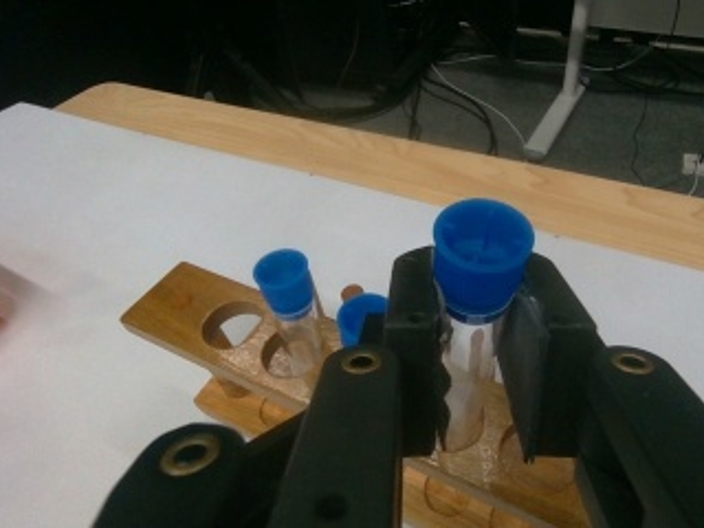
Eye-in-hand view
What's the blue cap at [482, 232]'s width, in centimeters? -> Around 1.3 centimeters.
